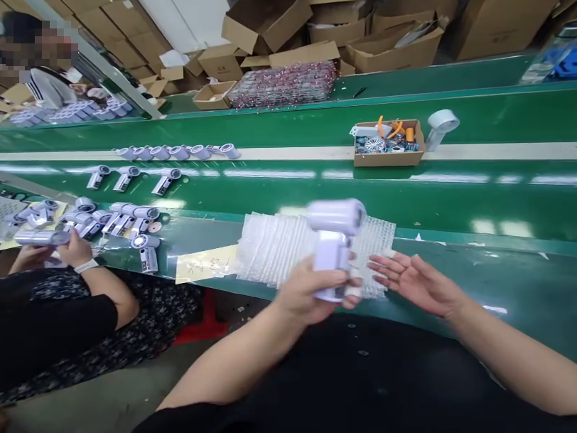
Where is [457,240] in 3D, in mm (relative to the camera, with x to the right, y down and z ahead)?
(424, 79, 572)

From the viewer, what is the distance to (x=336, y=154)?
0.774 meters

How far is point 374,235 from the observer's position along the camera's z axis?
0.589m

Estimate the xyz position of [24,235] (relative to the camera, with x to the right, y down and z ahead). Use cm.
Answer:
(-80.8, 7.4, 67.7)

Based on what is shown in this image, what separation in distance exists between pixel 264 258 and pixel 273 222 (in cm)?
11.8

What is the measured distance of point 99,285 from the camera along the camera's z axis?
2.103 ft

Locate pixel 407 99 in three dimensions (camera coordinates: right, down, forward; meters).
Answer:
(0.469, -0.614, 0.843)

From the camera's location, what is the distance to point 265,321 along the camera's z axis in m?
0.273

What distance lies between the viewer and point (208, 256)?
0.694 meters

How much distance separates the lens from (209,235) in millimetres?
785

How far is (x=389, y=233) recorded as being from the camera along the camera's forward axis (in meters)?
0.601

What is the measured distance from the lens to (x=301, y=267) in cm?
28.5

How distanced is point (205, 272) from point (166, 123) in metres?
1.226

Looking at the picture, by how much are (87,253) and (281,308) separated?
0.736 meters

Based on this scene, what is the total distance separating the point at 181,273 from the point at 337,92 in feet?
3.715

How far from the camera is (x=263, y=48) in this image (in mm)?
1937
